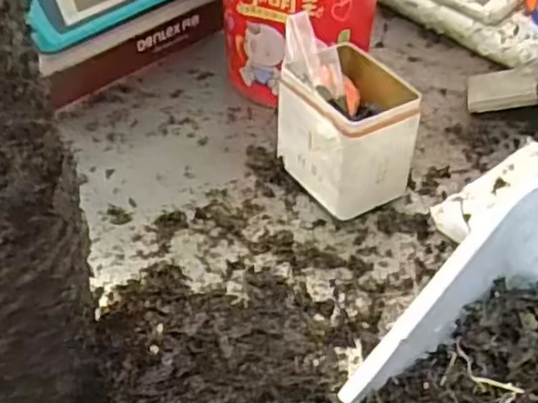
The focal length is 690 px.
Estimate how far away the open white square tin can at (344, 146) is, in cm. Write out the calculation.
Edges: (346, 44), (346, 220)
Real size ≈ 16.7 cm
Size in the image = 220 - 44 = 176 px
Distance from the camera = focal length × real size / size in the image = 690 × 16.7 / 176 = 65.5 cm
